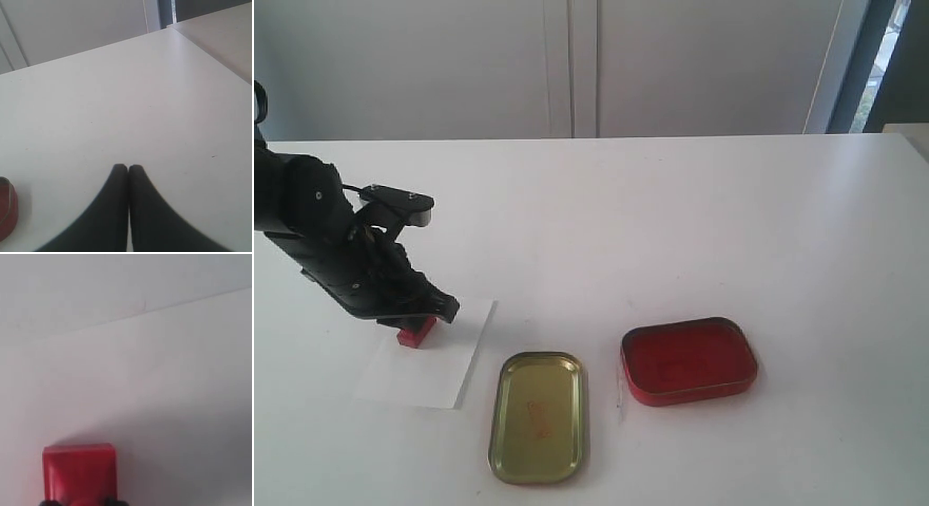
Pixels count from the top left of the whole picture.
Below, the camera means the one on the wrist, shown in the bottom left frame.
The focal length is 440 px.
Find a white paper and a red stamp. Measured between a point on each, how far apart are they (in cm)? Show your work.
White paper: at (196, 401), depth ≈ 13.0 cm
Red stamp: at (79, 473), depth ≈ 11.2 cm
Gap in the image plane ≈ 3.9 cm
Depth gap = 13.0 − 11.2 = 1.8 cm
Distance = √(gap in the image plane² + depth gap²) = √(3.9² + 1.8²) = 4.3 cm
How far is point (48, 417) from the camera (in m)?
0.129
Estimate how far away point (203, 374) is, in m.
0.129
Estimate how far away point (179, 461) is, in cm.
13.1
